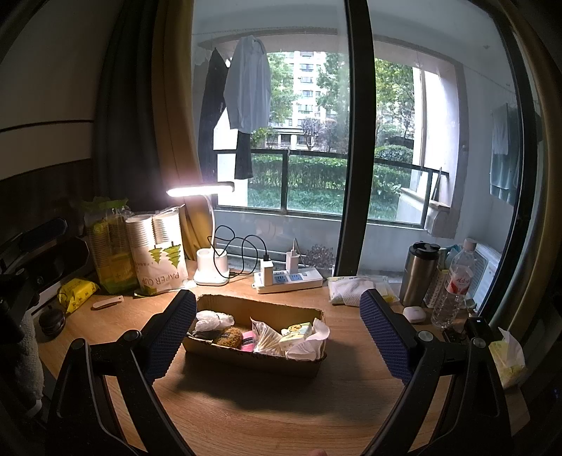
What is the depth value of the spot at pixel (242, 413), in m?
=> The spot at pixel (242, 413) sits about 0.243 m away.
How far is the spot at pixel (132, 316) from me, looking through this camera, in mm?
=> Roughly 409 mm from the viewpoint.
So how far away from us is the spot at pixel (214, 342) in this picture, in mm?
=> Its depth is about 344 mm.
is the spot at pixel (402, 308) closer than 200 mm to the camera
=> Nope.
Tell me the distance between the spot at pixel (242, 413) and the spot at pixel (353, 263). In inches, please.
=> That's roughly 22.0 in.
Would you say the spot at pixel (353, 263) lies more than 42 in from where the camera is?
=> Nope.
